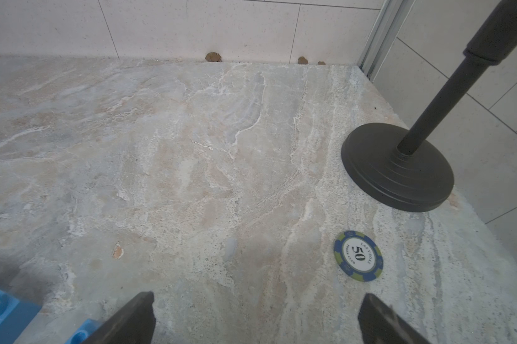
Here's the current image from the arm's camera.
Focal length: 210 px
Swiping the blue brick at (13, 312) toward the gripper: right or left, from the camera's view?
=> right
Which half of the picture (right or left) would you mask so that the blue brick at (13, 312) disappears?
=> left
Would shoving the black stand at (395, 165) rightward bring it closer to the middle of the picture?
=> no
